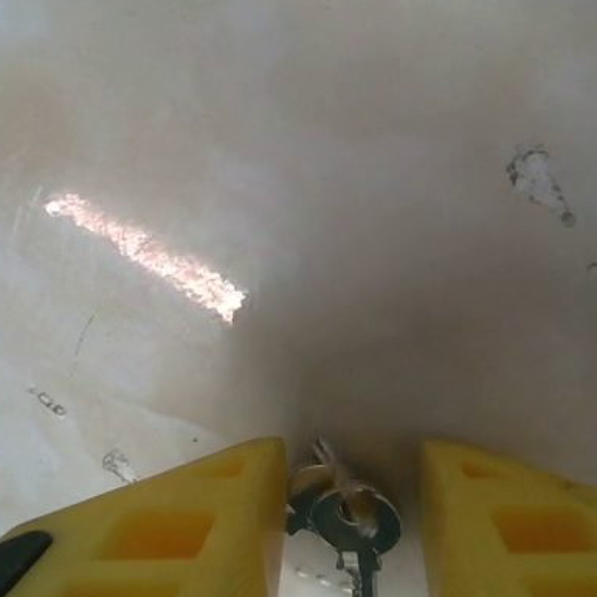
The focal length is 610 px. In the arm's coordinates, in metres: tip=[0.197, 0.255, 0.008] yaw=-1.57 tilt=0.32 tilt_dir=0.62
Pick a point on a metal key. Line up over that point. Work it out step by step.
Metal key: at (351, 526)
Spot straight below the gripper: (354, 468)
Error right in the image ≈ 0.000 m
Error up in the image ≈ -0.009 m
Image right, in the arm's axes = (cos(yaw), sin(yaw)) = (cos(-1.57), sin(-1.57)) = (0.001, -1.000)
Image up, in the arm's axes = (-sin(yaw), cos(yaw)) = (1.000, 0.001)
Move = error right · image right + error up · image up = 0.000 · (0.001, -1.000) + (-0.009) · (1.000, 0.001) = (-0.009, 0.000) m
New position = tip + move = (0.197, 0.255) + (-0.009, 0.000) = (0.188, 0.255) m
Distance to move = √((-0.009)² + 0.000²) = 0.009 m
Lined up before the move (within 0.02 m)? 0.009 < 0.02, so yes
